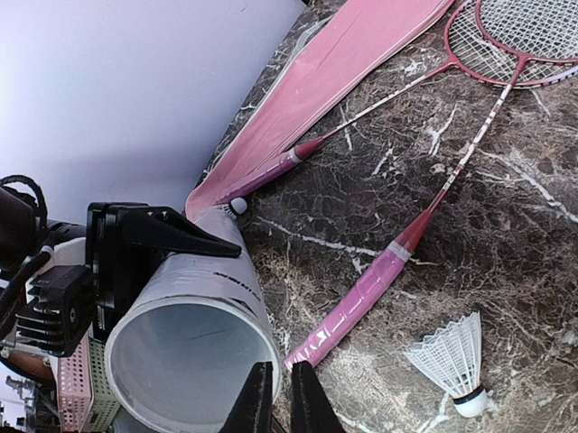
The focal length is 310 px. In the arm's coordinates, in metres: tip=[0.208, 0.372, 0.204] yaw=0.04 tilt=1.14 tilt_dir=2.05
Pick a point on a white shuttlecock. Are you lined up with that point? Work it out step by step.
White shuttlecock: pixel (448, 355)
Where the gripper would land, going straight down: (422, 364)
Gap right in the image ≈ 0.020 m
Gap up in the image ≈ 0.003 m
Image right, in the arm's axes = (cos(yaw), sin(yaw)) = (cos(0.04), sin(0.04)) = (0.999, 0.040)
Image up, in the arm's axes = (-sin(yaw), cos(yaw)) = (-0.040, 0.999)
Move = gap right · image right + gap up · image up = 0.020 · (0.999, 0.040) + 0.003 · (-0.040, 0.999) = (0.020, 0.004) m
Target = tip + move = (0.208, 0.372) + (0.020, 0.004) = (0.228, 0.376) m
Length of the move = √(0.020² + 0.004²) = 0.02040 m
Lined up (within 0.02 m)? 0.02040 ≥ 0.02, so no
